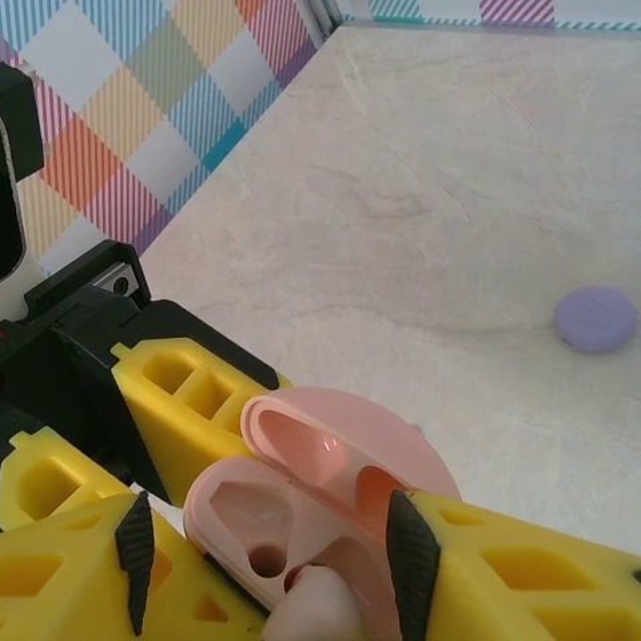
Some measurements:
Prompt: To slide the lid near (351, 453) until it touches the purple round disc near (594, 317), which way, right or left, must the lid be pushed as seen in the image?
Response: right

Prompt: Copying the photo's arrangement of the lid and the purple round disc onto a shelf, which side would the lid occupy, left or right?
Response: left

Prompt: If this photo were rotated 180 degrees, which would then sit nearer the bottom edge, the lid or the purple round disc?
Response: the purple round disc

